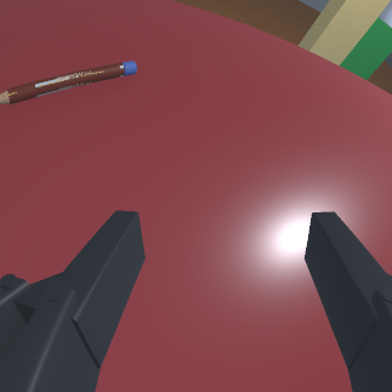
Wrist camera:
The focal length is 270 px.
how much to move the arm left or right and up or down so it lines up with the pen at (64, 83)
0.11 meters to the left and 0.06 meters up should do it.

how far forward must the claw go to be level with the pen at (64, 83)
0.08 meters from the fingertips.

